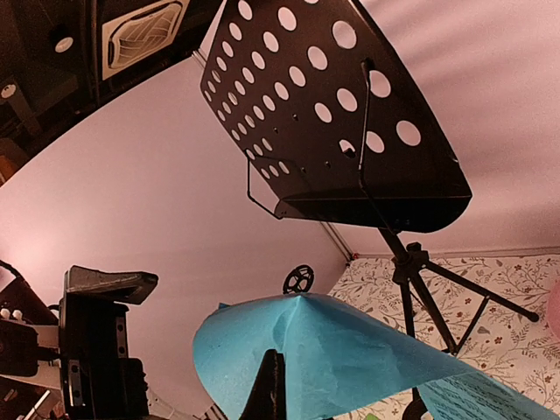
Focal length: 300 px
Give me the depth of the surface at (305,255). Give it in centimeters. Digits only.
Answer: 105.3
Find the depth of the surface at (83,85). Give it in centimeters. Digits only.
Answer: 270.1
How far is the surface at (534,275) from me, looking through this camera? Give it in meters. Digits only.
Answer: 0.478
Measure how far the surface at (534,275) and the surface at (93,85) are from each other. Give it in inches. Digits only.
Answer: 148.5
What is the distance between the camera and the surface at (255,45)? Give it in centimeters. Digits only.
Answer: 27.5
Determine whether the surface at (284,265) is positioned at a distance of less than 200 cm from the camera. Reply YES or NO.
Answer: YES
